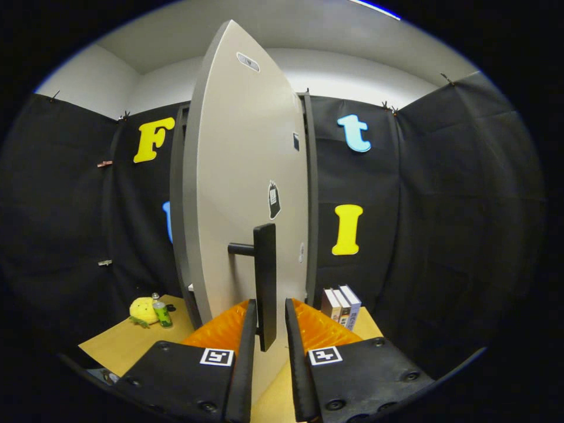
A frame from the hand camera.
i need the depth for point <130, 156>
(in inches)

Approximately 33.8 in.

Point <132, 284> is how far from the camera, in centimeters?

Somewhere near 86.5 cm.

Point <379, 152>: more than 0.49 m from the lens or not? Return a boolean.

True

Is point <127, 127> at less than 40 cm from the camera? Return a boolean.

False

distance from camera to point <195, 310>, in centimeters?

It's roughly 47.2 cm from the lens.

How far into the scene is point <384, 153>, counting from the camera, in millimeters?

About 964 mm from the camera.

